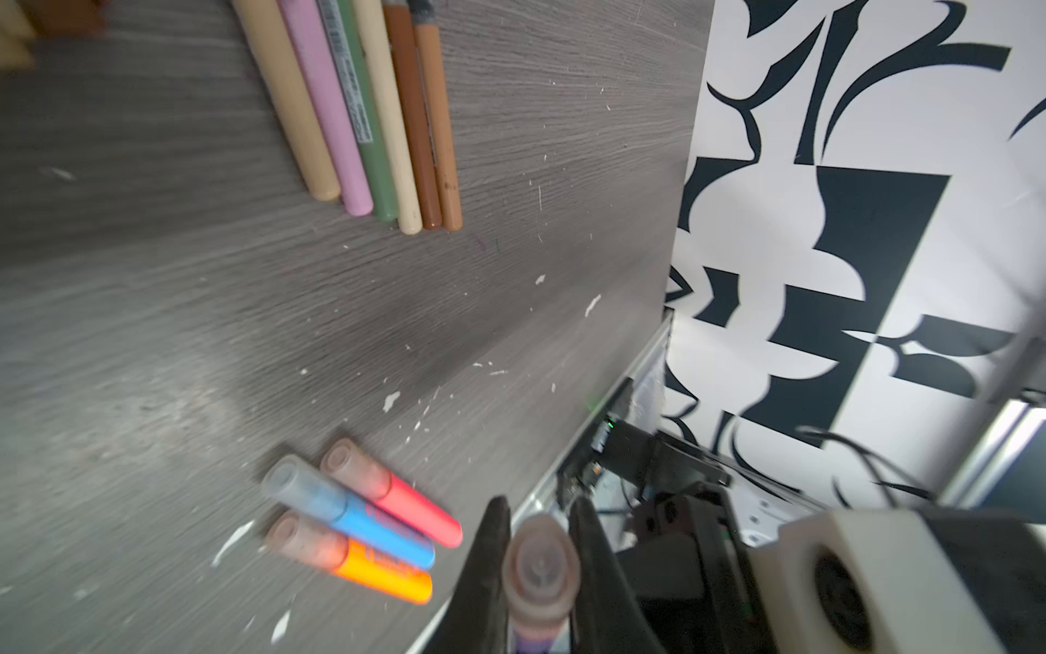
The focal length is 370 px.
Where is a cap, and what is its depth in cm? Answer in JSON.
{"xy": [296, 484], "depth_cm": 15.1}
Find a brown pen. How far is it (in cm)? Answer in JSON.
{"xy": [430, 212], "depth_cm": 17.2}
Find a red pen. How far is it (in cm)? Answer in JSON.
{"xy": [346, 464], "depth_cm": 16.8}
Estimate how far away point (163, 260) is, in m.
0.109
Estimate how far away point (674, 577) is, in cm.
13.5
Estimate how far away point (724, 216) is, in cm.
59.4
